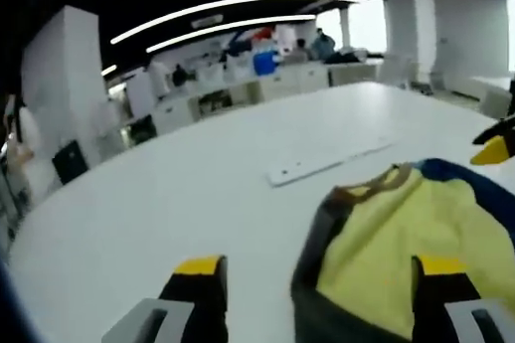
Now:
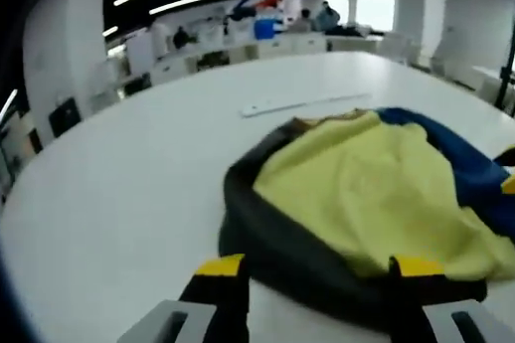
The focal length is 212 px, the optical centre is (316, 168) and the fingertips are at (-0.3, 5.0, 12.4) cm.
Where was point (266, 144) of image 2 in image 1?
[321, 233]
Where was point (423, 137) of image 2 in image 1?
[472, 198]
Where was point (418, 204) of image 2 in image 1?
[485, 285]
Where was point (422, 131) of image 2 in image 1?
[469, 189]
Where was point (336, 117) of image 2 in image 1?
[382, 184]
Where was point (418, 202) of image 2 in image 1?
[484, 283]
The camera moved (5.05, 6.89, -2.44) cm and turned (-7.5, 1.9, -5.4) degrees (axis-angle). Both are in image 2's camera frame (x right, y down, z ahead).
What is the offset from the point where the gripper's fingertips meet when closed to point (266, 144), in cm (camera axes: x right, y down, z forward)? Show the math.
Match in image 1: (321, 233)
Lens distortion: small
With the camera's turn undone = (321, 233) rotated by (7.5, -1.9, 5.4) degrees = (309, 204)
Disparity in y = 204 - 144 = 60 px
Pixels from centre = 204 - 168 = 36 px
Depth = (focal length * move down - pixels from centre * move ahead) / disparity = (212 * 6.89 - 36 * (-2.44)) / 60 = (1460.68 - (-87.84)) / 60 = 1548.52 / 60 = 25.8 cm
Right of the camera = (x - centre x) * depth / focal length = (266 - 316) * 25.8 / 212 = -6.1 cm
Down from the camera = (y - centre y) * depth / focal length = (144 - 168) * 25.8 / 212 = -2.9 cm
Offset = (right, down, depth) - fingertips = (-6.1, -2.9, 25.8) - (-0.3, 5.0, 12.4) = (-5.8, -7.9, 13.4) cm
If I closed now, would that point be between the fingertips? no
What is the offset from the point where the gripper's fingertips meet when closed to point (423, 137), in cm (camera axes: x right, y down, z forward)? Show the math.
Match in image 1: (472, 198)
Lens distortion: too large to triangulate
Estimated depth ~ 24.5 cm
Right of the camera ~ 13.6 cm
Down from the camera ~ -4.0 cm
Offset = (right, down, depth) - fingertips = (13.6, -4.0, 24.5) - (-0.3, 5.0, 12.4) = (13.9, -9.0, 12.1) cm
If I closed now, would that point be between the fingertips? no
